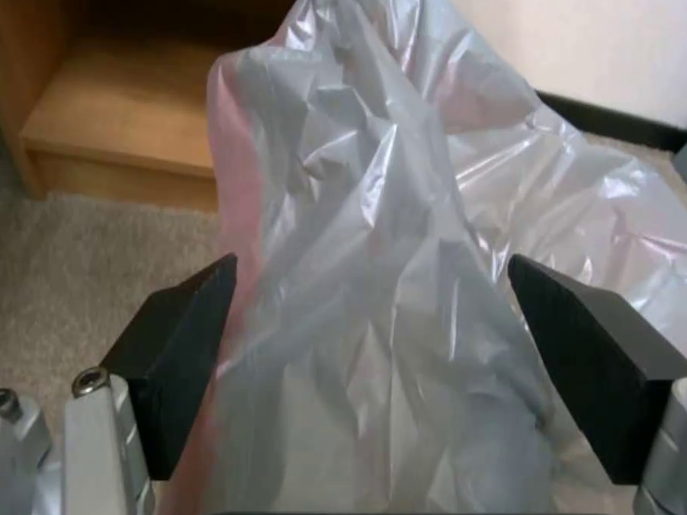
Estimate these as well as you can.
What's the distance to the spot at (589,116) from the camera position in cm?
82

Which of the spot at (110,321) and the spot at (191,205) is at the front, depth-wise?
spot at (110,321)

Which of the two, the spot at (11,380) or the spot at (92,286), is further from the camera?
spot at (92,286)

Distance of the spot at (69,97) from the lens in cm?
42

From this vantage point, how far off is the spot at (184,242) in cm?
44

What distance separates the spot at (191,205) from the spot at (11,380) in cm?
22

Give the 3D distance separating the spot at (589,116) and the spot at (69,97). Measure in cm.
95

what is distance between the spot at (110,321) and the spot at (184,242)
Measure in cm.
10

